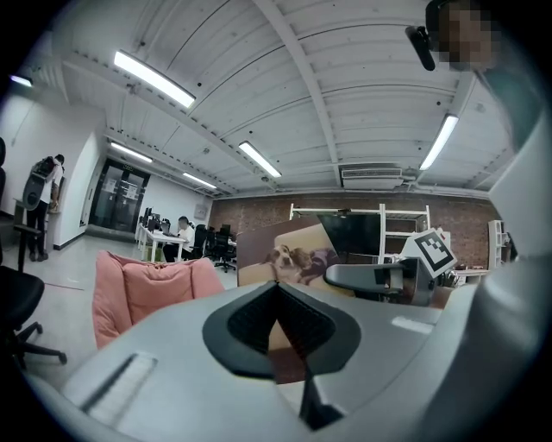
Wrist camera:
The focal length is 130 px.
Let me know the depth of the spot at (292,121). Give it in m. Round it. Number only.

1.9

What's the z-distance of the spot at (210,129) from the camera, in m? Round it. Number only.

2.2

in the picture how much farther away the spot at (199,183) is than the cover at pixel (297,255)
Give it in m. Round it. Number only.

4.4

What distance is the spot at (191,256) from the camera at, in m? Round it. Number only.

2.6

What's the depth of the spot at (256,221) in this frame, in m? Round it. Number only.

4.7

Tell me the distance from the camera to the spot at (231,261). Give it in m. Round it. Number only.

4.2

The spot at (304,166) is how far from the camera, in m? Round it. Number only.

3.1

